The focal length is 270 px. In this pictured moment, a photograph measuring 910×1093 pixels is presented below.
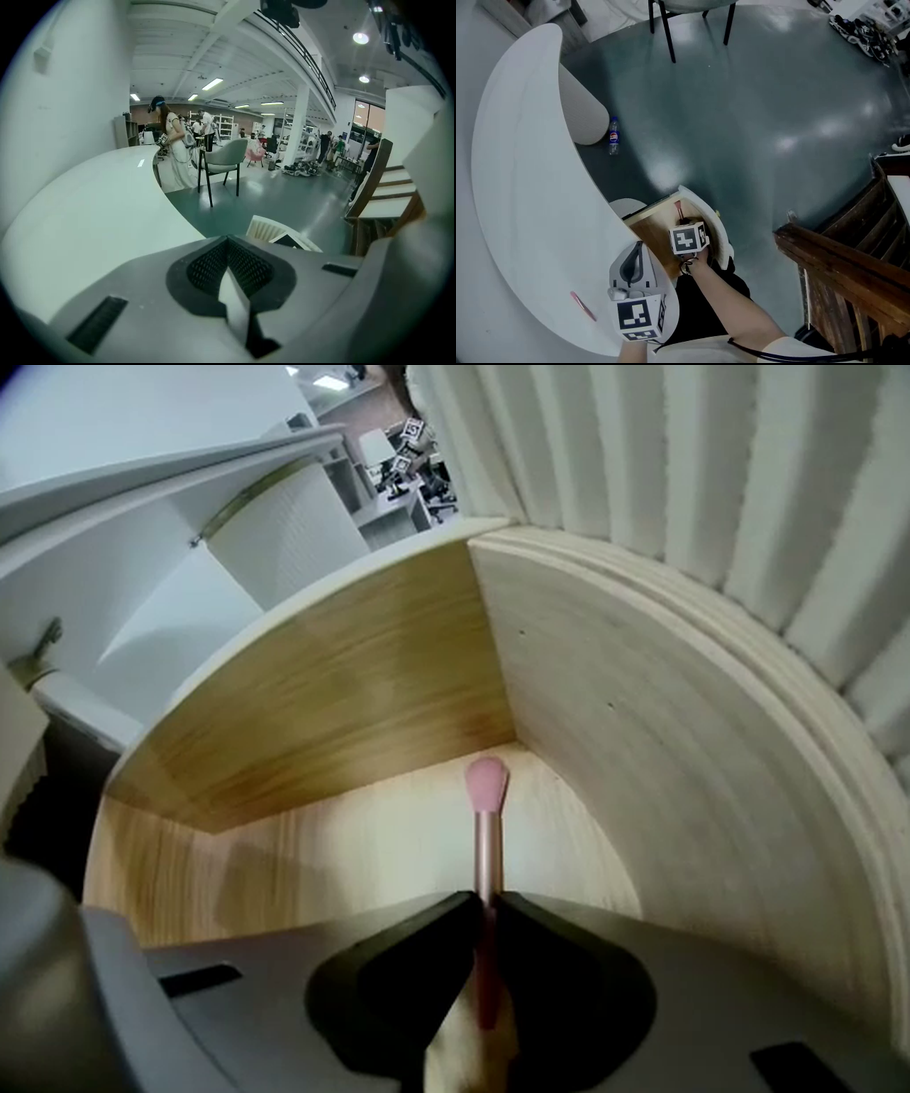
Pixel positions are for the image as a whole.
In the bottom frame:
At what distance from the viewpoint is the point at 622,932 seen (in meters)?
0.053

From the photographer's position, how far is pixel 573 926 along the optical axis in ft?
0.201

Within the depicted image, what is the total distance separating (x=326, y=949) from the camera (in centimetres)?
5.5

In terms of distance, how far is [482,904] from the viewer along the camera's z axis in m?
0.107

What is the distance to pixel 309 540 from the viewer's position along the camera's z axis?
0.443 meters

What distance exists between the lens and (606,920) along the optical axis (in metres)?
0.062

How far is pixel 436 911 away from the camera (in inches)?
3.32

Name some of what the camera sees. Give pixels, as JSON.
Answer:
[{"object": "wooden drawer", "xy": [333, 702]}, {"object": "makeup brush", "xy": [485, 826]}]

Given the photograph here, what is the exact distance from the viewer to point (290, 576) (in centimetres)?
46.8
